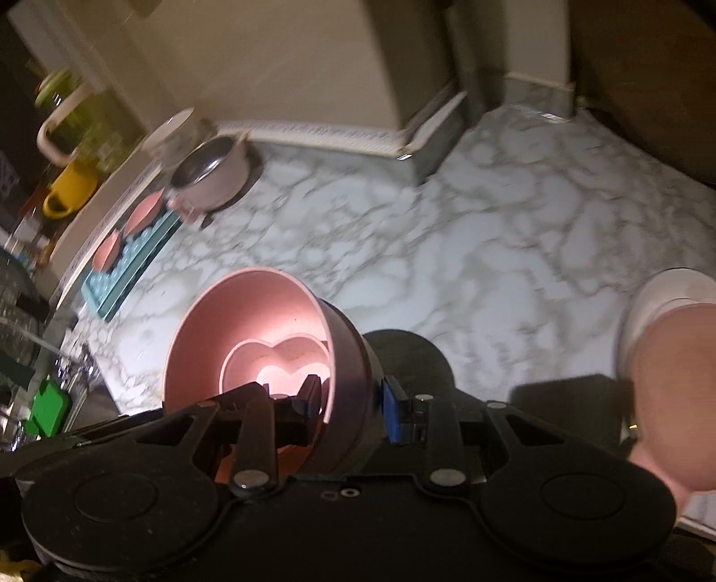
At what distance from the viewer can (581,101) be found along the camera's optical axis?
1.190ft

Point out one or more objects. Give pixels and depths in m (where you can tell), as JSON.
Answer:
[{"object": "heart dish", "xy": [273, 358], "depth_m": 0.181}, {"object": "yellow mug", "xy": [71, 192]}]

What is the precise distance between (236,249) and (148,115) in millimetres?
375

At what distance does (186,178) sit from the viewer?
1.522ft

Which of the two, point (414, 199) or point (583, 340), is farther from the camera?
point (414, 199)

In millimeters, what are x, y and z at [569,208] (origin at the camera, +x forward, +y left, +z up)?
(297, -239, 104)

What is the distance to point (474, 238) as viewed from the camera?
315 mm

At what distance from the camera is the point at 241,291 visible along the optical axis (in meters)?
0.160

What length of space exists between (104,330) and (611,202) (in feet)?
2.440

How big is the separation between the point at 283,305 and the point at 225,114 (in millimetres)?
472

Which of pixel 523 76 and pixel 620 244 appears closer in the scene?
pixel 620 244

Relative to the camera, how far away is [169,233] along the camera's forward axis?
48.7 centimetres

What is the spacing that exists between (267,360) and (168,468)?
129 mm

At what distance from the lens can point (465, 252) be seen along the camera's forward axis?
1.020ft

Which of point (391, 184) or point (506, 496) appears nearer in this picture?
point (506, 496)

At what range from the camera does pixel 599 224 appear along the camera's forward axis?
10.90 inches

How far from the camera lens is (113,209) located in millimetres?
497

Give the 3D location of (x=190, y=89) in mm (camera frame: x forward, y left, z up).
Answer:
(438, 279, 370)
